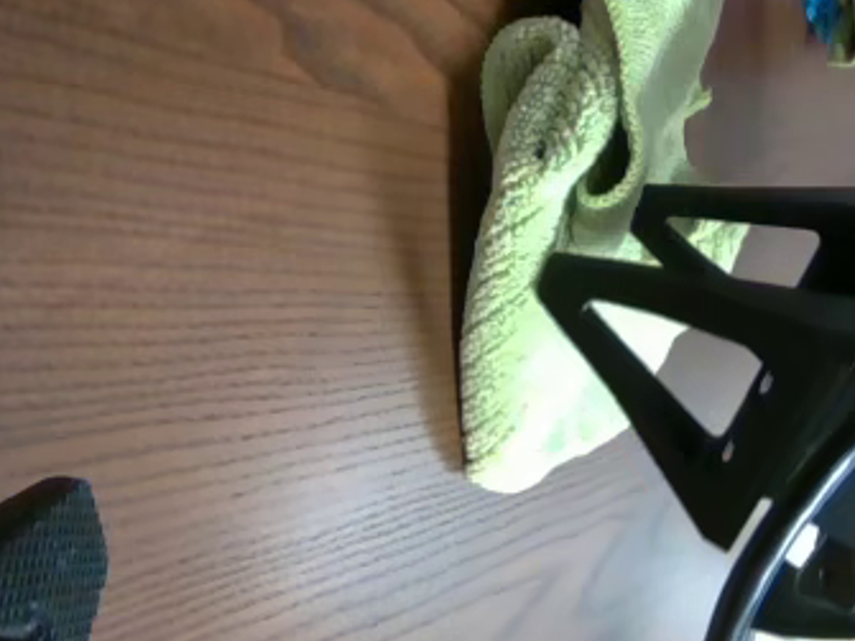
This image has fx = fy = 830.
To center the cloth at pixel x=593, y=93 on the gripper's axis, what sideways and vertical motion is required (centimeters)?
3.6 cm right and 0.2 cm up
distance from camera to the cloth at pixel x=593, y=93 (centimeters)?
23.0 cm
